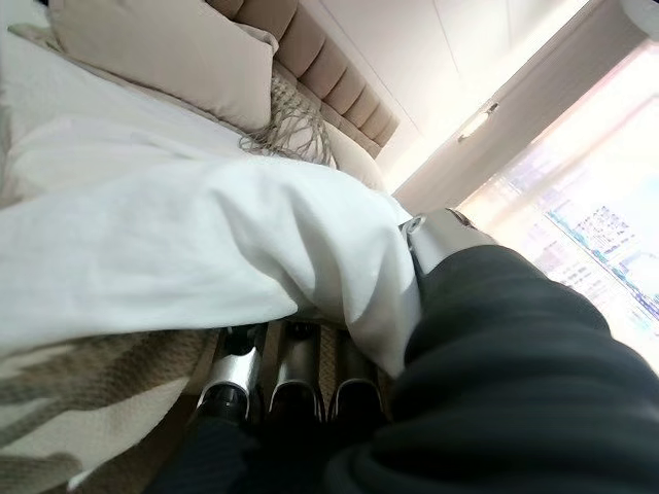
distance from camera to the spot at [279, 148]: 1179 mm
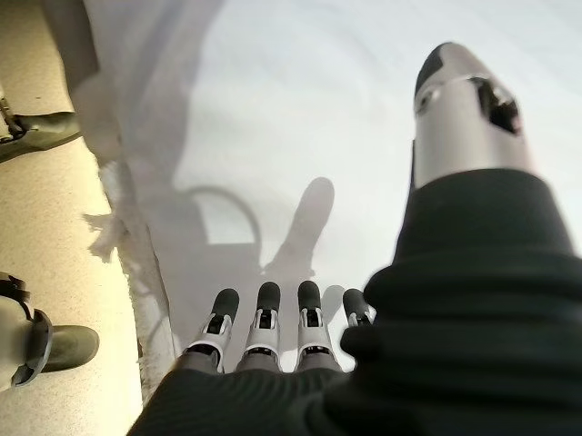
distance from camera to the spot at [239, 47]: 205 mm
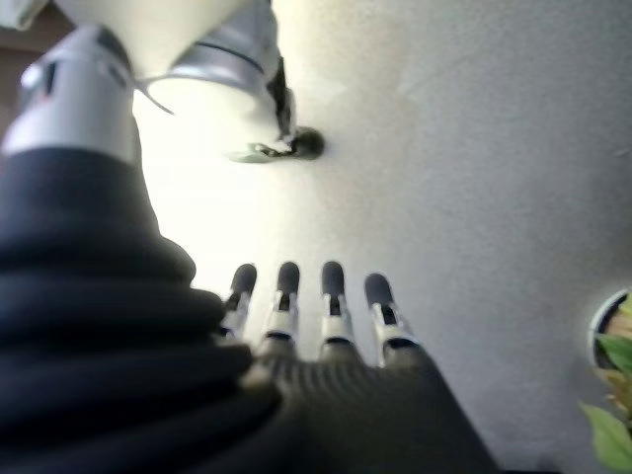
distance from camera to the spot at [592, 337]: 510 mm
